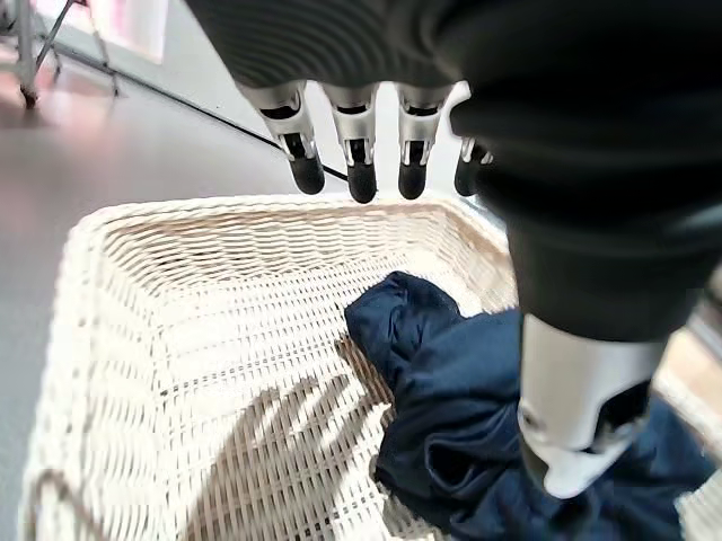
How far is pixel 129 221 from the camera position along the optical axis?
24.8 cm

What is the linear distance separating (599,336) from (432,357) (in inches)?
6.37

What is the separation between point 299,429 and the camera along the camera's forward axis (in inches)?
9.21

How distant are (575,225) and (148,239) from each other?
11.15 inches

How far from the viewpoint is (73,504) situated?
0.13m

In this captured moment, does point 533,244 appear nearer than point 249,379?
Yes

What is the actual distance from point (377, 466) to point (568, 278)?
0.20 meters

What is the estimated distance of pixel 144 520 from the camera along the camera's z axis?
164 mm

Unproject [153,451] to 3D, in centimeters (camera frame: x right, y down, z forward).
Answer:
(-11.9, 8.9, 19.7)

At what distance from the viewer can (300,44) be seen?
7.1 cm

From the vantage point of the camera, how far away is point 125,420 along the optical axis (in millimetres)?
183

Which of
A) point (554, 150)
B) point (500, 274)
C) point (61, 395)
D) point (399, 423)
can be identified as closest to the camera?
point (554, 150)

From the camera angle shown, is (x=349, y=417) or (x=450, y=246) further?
(x=450, y=246)

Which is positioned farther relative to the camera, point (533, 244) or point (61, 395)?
point (61, 395)

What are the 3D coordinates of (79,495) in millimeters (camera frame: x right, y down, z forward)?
(-110, 78, 134)

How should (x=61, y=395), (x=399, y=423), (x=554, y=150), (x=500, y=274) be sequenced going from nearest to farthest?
(x=554, y=150) → (x=61, y=395) → (x=399, y=423) → (x=500, y=274)

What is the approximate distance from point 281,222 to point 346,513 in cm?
22.1

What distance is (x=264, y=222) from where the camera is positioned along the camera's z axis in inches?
11.68

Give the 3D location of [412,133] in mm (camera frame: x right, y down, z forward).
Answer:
(18, -65, 146)

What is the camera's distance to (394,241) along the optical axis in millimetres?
379

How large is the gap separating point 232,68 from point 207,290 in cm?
24.1

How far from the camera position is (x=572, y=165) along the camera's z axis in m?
0.05

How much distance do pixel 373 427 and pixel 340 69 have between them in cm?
22.3
